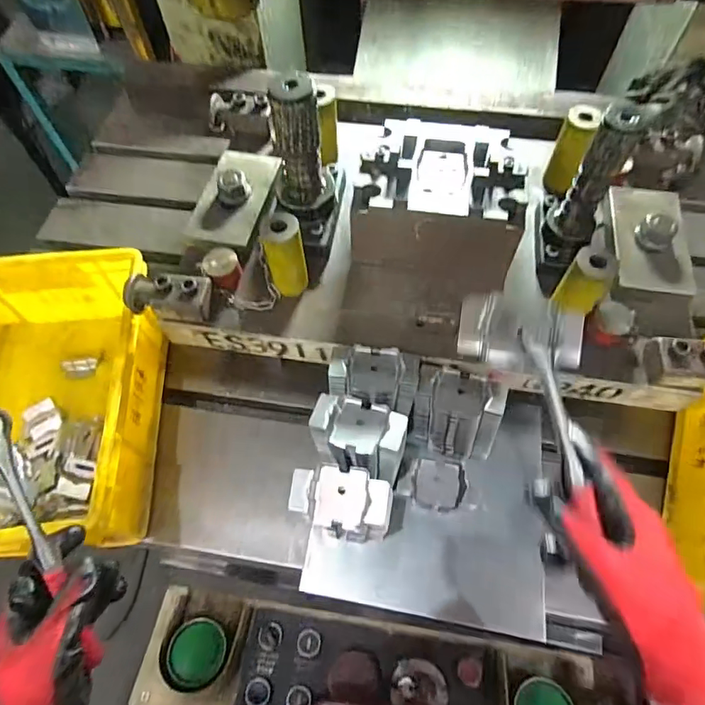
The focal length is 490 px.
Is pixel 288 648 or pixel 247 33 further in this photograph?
pixel 247 33

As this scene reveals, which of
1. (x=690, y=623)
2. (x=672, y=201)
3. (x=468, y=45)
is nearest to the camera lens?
(x=690, y=623)

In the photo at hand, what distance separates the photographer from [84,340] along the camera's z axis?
0.71m

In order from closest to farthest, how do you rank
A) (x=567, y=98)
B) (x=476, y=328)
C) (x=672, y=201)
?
(x=476, y=328)
(x=672, y=201)
(x=567, y=98)

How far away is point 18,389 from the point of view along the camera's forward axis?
660 millimetres

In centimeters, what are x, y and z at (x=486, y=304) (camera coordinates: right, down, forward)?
(10.6, -3.8, 38.8)

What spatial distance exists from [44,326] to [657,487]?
84.8cm

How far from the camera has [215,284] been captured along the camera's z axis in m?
0.57

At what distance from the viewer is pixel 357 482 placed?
460 mm

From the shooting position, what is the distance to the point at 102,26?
1.22 m

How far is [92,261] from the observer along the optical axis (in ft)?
2.00

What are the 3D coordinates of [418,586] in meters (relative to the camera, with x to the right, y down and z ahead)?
(0.074, 0.263, 0.549)

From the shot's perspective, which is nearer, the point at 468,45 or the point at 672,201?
the point at 672,201

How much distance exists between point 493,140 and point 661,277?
0.24m

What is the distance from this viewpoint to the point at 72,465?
0.58 meters

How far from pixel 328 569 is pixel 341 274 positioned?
0.34 m

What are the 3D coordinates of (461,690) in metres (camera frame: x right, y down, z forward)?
(0.133, 0.414, 0.600)

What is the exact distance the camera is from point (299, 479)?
1.508ft

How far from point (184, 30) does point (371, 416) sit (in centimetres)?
80.3

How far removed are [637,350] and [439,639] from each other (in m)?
0.43

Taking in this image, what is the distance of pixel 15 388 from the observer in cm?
66.1

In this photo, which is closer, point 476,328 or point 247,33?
point 476,328

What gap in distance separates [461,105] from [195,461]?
0.72 metres
